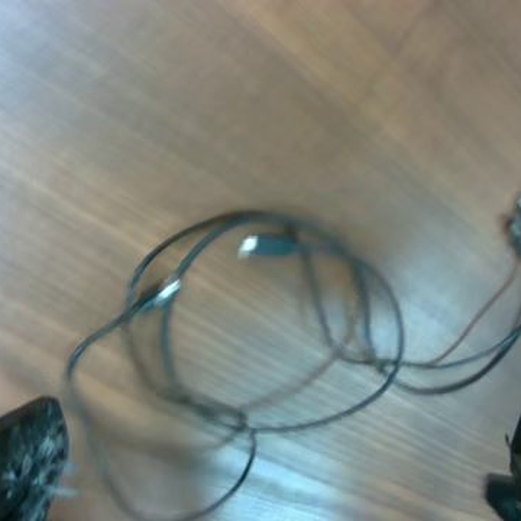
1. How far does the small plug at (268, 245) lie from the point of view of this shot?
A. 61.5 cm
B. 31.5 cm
B
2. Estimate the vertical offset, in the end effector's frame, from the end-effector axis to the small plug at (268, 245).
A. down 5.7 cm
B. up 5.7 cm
A
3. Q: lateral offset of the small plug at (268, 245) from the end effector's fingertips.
left 1.8 cm
